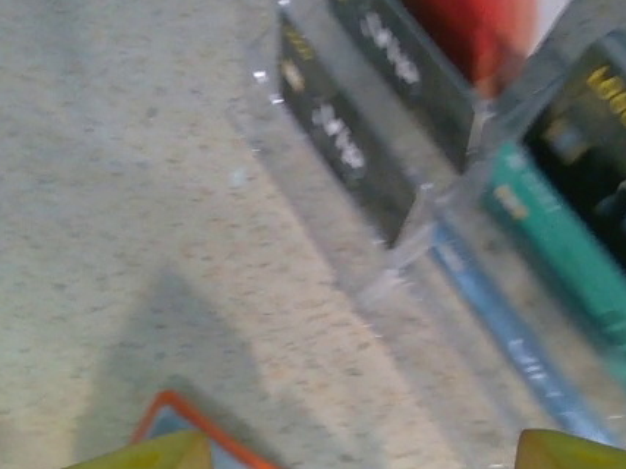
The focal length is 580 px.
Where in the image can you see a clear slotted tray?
[381,277]

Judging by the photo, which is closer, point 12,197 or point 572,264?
point 572,264

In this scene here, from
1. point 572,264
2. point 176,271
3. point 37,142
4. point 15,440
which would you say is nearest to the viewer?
point 572,264

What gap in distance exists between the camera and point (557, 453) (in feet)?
0.25

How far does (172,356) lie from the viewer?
11.14 inches

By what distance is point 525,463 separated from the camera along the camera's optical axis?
0.277 ft

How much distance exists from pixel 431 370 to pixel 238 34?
18.8cm

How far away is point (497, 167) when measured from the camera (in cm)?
15.8

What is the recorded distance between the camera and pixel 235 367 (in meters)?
0.27

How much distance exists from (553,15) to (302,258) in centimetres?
15.7

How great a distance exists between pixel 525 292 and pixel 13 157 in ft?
0.94

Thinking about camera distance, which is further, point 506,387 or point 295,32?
point 506,387

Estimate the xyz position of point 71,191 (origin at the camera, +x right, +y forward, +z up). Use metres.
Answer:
(-0.130, 0.319, 0.023)

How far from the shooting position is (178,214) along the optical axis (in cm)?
29.2

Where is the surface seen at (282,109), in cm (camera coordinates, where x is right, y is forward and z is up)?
(-1.4, 27.8, 6.0)

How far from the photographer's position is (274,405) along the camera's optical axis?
26.0 centimetres

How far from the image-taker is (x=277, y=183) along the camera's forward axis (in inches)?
10.76
